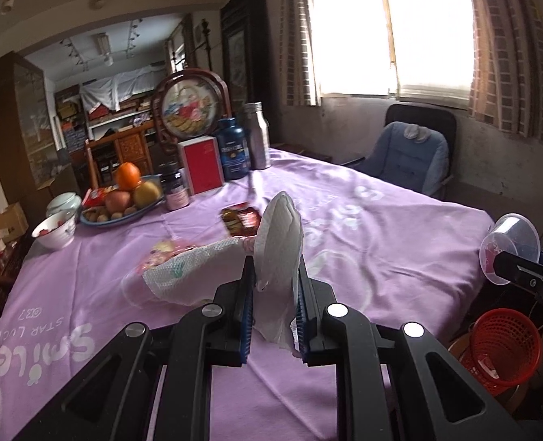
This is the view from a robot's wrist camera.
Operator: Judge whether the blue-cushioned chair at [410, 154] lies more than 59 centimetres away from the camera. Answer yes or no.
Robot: yes
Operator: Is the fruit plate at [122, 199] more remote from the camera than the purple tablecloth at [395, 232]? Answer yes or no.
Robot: yes
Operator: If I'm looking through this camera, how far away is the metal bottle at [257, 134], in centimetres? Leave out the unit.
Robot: 74.5
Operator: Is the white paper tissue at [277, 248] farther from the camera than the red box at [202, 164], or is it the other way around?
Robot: red box
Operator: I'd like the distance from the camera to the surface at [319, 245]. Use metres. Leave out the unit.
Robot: 0.405
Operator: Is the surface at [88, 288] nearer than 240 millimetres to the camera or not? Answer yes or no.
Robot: no
